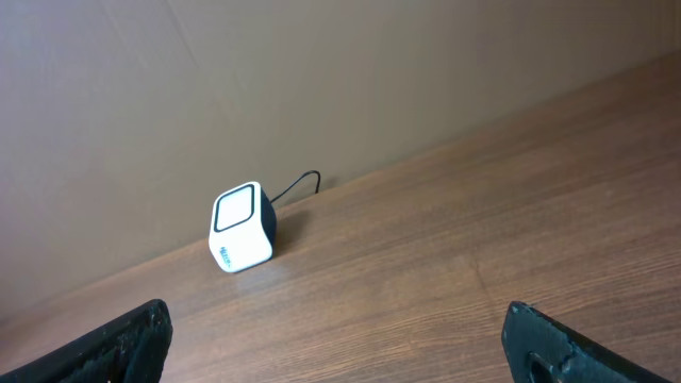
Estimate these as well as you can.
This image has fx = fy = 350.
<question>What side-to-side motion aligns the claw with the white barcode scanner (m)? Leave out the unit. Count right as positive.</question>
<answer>-0.140</answer>
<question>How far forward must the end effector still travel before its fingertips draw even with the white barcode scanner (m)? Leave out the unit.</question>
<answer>0.378</answer>
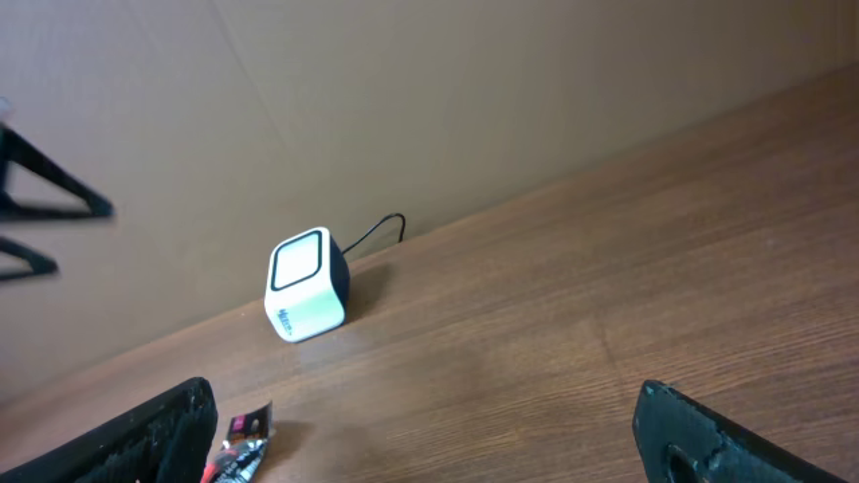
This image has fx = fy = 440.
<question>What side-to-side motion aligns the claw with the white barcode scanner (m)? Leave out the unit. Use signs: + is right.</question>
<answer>-0.142</answer>
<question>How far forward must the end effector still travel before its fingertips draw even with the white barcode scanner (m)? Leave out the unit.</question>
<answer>0.386</answer>
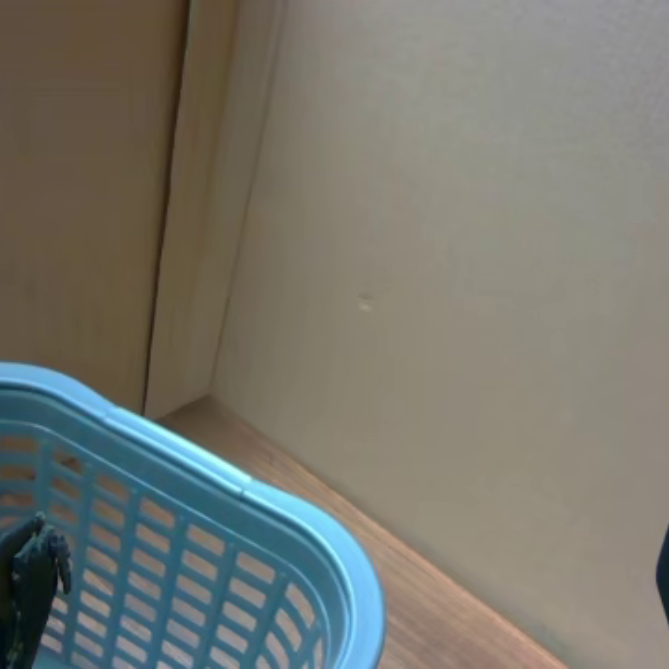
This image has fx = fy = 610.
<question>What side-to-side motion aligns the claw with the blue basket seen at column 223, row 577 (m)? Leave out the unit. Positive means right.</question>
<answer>-0.082</answer>
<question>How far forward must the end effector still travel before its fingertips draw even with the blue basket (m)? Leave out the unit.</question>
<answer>0.194</answer>
